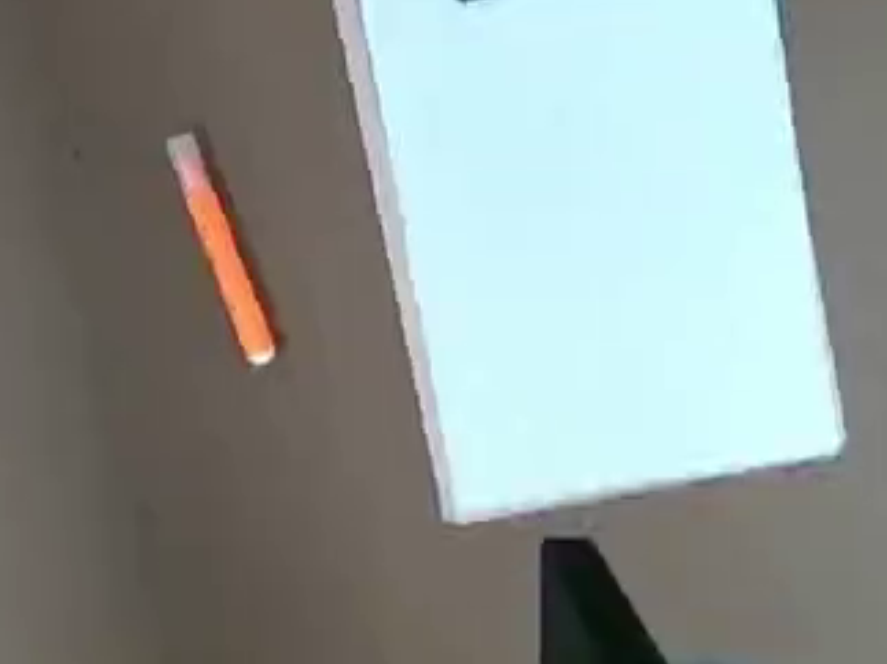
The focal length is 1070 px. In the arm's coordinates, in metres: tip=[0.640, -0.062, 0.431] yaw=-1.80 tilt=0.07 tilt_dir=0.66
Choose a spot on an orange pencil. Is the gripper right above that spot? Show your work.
Orange pencil: at (223, 248)
Spot straight below the gripper: (326, 218)
Gap right in the image ≈ -0.056 m
Gap up in the image ≈ -0.015 m
Image right, in the arm's axes = (cos(yaw), sin(yaw)) = (cos(-1.80), sin(-1.80)) = (-0.227, -0.974)
Image up, in the arm's axes = (-sin(yaw), cos(yaw)) = (0.974, -0.227)
Move = gap right × image right + gap up × image up = -0.056 × (-0.227, -0.974) + (-0.015) × (0.974, -0.227) = (-0.002, 0.058) m
Goal = tip + move = (0.640, -0.062) + (-0.002, 0.058) = (0.638, -0.004) m
Distance to move = √((-0.002)² + 0.058²) = 0.058 m
Lined up (within 0.02 m)? 0.058 ≥ 0.02, so no
